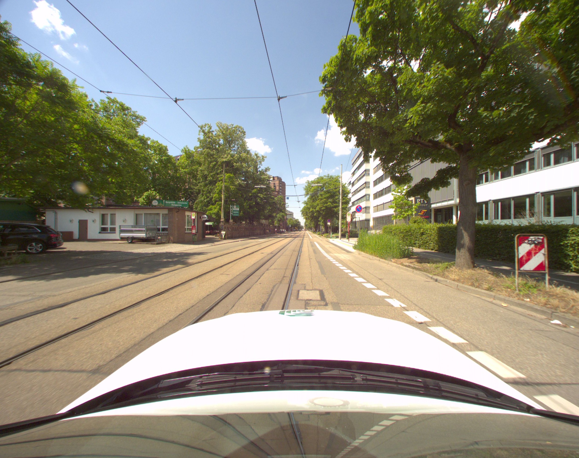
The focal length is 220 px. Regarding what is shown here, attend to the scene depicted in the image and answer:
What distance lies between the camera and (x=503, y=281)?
550cm

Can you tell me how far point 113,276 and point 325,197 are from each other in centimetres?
3474

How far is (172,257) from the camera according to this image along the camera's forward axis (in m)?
12.1

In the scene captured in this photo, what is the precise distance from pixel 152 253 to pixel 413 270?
1458 centimetres

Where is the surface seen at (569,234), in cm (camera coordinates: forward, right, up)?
(700, 892, -23)

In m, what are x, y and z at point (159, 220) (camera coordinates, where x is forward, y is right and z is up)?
(20.84, -12.91, 0.68)

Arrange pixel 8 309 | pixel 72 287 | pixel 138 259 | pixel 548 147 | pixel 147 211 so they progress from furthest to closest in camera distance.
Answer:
pixel 147 211 > pixel 138 259 > pixel 72 287 > pixel 548 147 > pixel 8 309

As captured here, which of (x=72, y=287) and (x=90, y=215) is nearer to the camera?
(x=72, y=287)

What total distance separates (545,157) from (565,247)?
517 inches

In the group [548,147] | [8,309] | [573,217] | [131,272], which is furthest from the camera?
[573,217]

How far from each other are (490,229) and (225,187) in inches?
1272

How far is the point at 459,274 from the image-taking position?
21.5ft

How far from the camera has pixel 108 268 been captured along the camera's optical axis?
871cm

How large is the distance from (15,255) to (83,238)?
13.2m

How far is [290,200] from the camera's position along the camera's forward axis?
31.7 metres

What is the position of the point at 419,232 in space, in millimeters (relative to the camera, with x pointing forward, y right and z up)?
(16303, 9455, -324)

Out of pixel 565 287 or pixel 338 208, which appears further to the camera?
pixel 338 208

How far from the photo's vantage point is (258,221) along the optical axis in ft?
208

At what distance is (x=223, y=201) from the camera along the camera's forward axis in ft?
105

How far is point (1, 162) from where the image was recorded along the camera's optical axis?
9911 mm

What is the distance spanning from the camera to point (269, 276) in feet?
23.3

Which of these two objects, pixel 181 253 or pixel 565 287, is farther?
pixel 181 253

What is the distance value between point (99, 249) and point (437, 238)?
22.7 m
